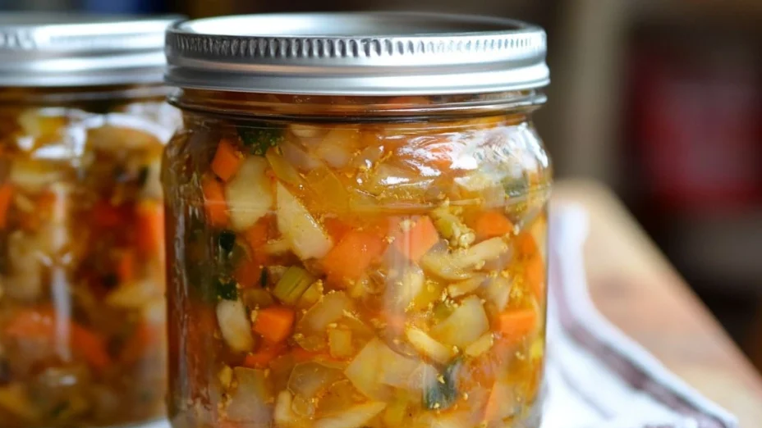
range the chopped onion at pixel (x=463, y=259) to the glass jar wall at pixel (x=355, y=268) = 25 mm
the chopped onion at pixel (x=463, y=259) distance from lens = 314 mm
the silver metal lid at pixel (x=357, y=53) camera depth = 303 mm
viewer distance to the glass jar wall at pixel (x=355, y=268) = 308 mm
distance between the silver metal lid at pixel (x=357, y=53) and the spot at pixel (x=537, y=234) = 69 mm
